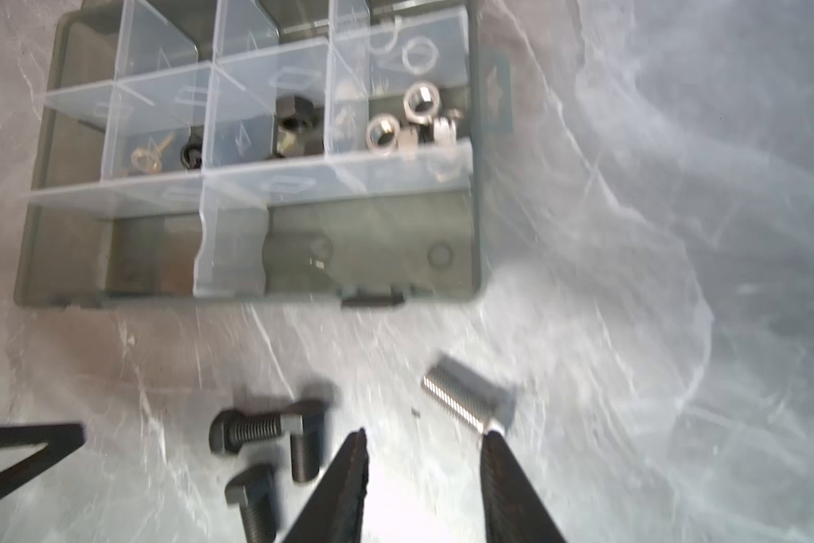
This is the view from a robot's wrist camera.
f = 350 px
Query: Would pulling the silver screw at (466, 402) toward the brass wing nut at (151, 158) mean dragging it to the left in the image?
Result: yes
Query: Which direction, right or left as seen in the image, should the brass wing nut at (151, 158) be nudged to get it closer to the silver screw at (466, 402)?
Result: right
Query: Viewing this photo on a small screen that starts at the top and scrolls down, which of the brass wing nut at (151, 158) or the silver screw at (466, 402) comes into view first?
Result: the brass wing nut
